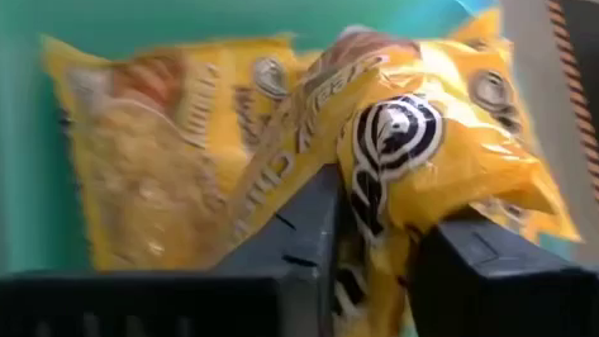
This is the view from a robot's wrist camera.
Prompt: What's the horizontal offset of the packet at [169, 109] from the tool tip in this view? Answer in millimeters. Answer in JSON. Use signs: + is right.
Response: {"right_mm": -82}

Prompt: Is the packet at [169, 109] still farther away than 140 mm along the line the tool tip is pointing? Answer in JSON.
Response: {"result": false}

